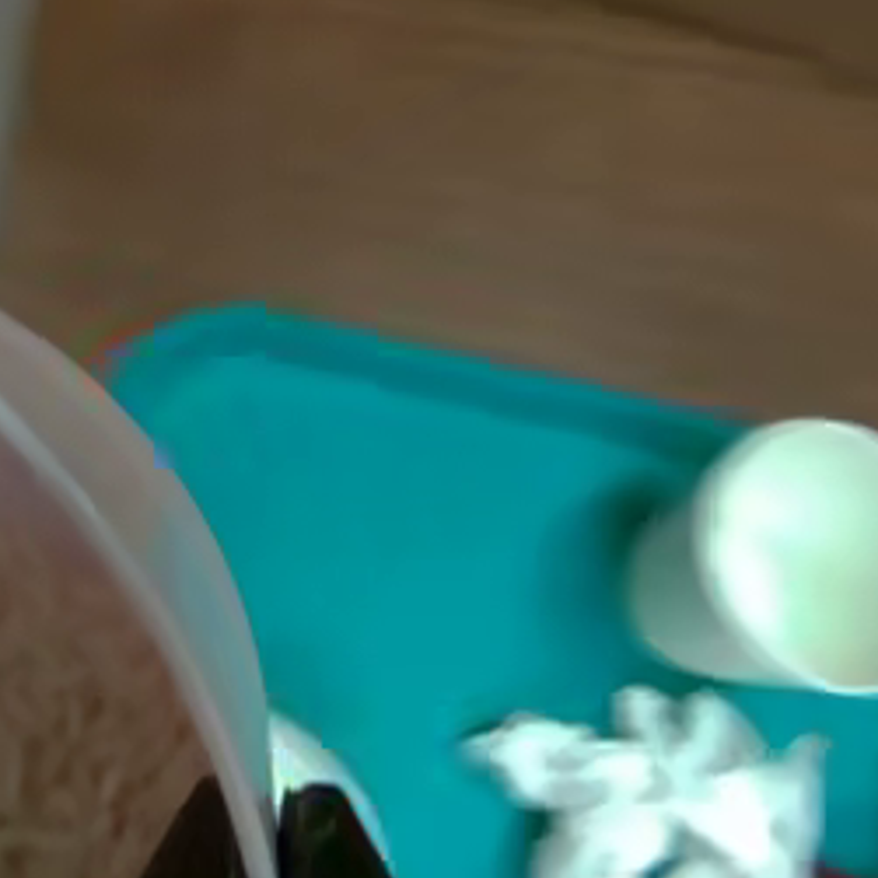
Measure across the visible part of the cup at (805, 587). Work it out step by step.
Real span ~ 7.6 cm
Opposite edges: (794, 685), (824, 421)
Span in pixels = sqrt((824 - 794)**2 + (685 - 421)**2) = 266 px
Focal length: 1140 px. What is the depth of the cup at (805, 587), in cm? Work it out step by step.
Depth = focal length * real span / span in pixels = 1140 * 7.6 / 266 = 32.6 cm
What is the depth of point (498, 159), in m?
0.436
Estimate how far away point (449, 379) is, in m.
0.400
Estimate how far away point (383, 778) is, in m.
0.366
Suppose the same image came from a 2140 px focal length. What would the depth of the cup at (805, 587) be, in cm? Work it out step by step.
Depth = focal length * real span / span in pixels = 2140 * 7.6 / 266 = 61.1 cm
